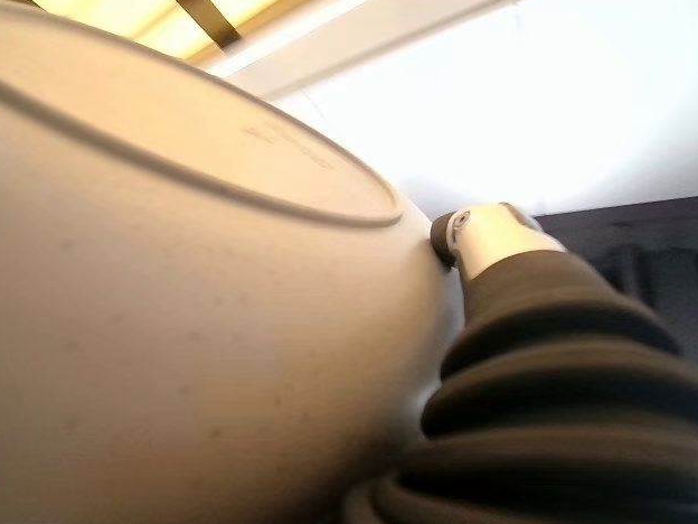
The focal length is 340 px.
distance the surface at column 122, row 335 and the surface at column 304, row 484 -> Around 4.1 centimetres.
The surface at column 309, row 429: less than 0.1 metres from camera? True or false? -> true
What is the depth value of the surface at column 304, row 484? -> It's about 6.2 centimetres away.
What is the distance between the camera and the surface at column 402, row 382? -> The camera is 7.8 centimetres from the surface at column 402, row 382.
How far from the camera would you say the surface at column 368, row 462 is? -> I'd say 7.0 centimetres.
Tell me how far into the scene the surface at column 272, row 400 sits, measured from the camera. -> It's about 6.0 centimetres away.
